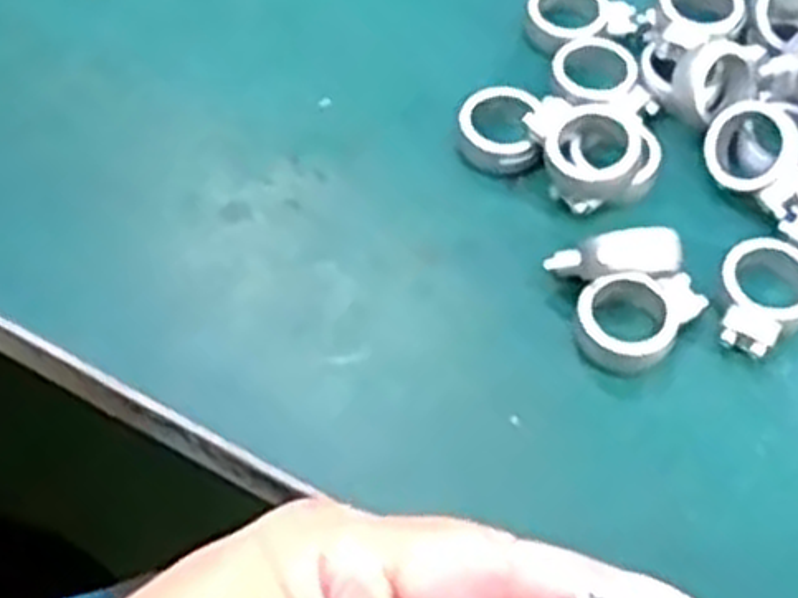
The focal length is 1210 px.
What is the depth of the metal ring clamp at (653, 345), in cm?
31.0
